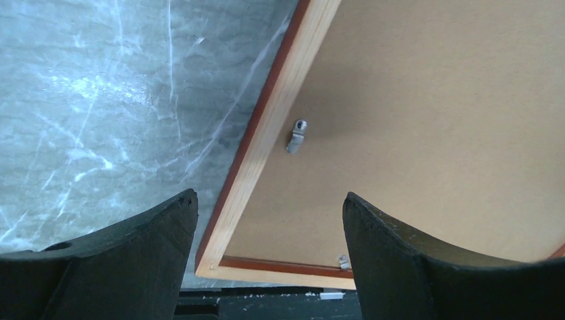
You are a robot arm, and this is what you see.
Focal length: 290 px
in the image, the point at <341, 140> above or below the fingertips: above
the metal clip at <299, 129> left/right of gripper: right
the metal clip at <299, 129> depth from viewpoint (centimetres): 18.7
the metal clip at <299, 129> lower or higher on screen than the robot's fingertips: higher
